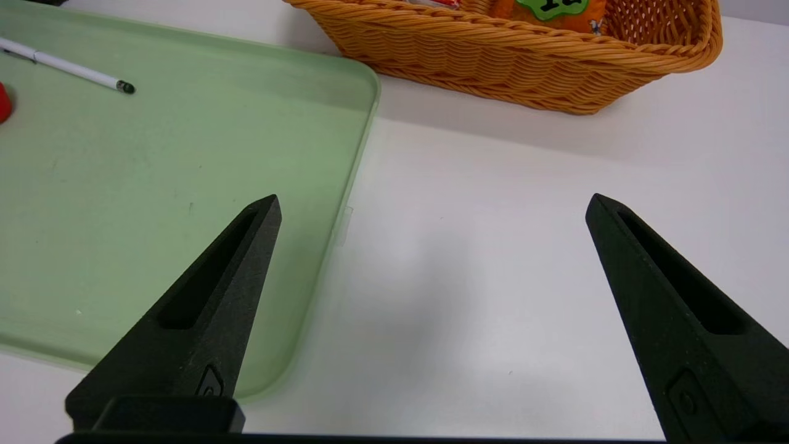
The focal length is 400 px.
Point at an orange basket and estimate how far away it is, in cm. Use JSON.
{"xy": [538, 66], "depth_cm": 27.6}
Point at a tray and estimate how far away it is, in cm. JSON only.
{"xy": [132, 170], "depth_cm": 29.2}
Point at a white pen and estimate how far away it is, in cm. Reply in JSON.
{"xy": [64, 63], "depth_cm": 32.8}
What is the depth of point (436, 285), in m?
0.26
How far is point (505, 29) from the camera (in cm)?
24.5
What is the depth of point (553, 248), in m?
0.28
